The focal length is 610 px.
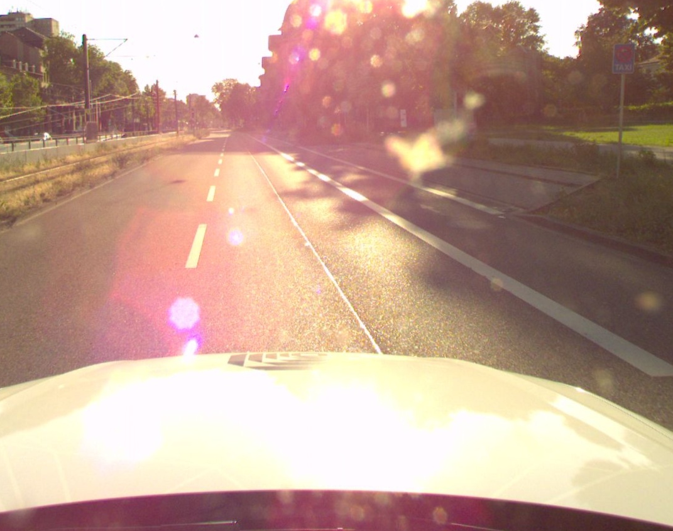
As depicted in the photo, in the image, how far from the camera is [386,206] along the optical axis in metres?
11.3

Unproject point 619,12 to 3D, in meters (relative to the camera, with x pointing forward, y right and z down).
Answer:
(11.69, 5.47, -4.81)

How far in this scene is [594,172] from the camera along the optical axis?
14.8 meters

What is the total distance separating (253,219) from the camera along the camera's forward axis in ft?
31.9

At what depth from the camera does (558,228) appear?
29.8ft

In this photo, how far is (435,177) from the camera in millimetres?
16199

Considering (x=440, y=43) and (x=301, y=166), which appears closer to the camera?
(x=301, y=166)

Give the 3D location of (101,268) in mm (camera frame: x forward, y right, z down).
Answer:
(6583, -2569, 39)

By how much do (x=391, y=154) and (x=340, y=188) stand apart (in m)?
12.1

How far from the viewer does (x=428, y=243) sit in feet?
26.0

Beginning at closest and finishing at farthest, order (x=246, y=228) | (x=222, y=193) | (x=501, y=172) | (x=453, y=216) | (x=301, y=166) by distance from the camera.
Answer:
(x=246, y=228) < (x=453, y=216) < (x=222, y=193) < (x=501, y=172) < (x=301, y=166)

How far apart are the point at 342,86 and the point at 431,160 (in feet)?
104

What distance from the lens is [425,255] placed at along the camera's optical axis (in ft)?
24.0

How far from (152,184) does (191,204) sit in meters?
4.10

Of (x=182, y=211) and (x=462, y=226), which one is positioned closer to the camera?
(x=462, y=226)

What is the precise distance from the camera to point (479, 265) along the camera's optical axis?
6.84 metres

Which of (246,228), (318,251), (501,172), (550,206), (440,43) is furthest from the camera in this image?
(440,43)

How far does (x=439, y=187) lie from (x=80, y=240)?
28.0 feet

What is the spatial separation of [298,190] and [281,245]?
20.2ft

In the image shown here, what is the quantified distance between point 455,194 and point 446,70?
46.4 feet

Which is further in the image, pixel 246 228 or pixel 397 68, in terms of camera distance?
pixel 397 68

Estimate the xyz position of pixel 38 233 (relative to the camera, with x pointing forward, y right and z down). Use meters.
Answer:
(8.57, -4.34, -0.41)

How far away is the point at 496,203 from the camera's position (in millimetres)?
11656
